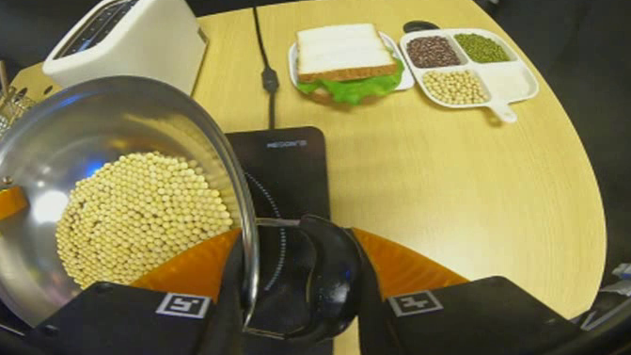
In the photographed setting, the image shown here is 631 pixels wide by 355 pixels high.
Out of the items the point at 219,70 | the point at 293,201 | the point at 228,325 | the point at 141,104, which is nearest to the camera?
the point at 228,325

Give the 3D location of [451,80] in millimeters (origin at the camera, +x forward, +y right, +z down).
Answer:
(307, 175, -130)

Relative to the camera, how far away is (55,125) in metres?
0.152

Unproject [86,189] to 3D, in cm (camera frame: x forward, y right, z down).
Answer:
(18.5, -19.7, 2.2)

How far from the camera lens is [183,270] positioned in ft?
0.321

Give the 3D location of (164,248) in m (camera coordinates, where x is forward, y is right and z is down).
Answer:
(0.171, -0.102, 0.060)

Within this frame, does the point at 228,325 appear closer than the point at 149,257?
Yes

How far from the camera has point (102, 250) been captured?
0.548ft

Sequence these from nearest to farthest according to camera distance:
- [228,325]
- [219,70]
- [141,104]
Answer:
1. [228,325]
2. [141,104]
3. [219,70]

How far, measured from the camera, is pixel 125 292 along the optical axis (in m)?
0.068

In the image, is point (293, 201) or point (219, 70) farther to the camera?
point (219, 70)

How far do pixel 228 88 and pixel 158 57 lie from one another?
0.350 feet

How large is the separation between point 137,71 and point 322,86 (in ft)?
0.672

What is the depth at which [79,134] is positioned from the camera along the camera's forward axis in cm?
17.2

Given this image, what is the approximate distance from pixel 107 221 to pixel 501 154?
15.64 inches

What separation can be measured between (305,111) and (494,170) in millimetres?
232

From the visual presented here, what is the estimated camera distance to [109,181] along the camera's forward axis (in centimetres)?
18.9

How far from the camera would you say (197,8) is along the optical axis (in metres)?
0.497

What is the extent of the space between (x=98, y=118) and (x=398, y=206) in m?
0.280

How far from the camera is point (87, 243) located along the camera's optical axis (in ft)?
0.551

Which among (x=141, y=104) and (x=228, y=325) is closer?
(x=228, y=325)

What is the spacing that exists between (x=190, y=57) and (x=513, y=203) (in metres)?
0.450

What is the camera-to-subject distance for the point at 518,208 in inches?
9.77
